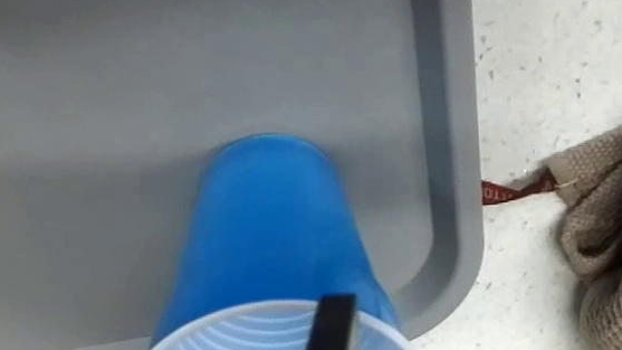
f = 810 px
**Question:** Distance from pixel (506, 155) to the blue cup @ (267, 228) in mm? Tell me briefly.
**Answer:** Straight-line distance, the blue cup @ (267, 228) to pixel (506, 155): 130 mm.

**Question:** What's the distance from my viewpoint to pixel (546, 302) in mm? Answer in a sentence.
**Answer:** Pixel (546, 302) lies at roughly 395 mm from the camera.

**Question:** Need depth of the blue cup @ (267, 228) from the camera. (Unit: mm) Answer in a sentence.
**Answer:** The blue cup @ (267, 228) is at a depth of 266 mm.

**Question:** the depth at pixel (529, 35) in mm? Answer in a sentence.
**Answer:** The image puts pixel (529, 35) at a depth of 318 mm.

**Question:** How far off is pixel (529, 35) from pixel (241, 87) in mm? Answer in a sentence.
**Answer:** The real-world distance between pixel (241, 87) and pixel (529, 35) is approximately 114 mm.

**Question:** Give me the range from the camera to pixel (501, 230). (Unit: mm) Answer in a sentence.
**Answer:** Pixel (501, 230) has a depth from the camera of 370 mm.

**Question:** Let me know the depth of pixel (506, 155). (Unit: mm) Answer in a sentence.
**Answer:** Looking through the camera, pixel (506, 155) is about 348 mm away.

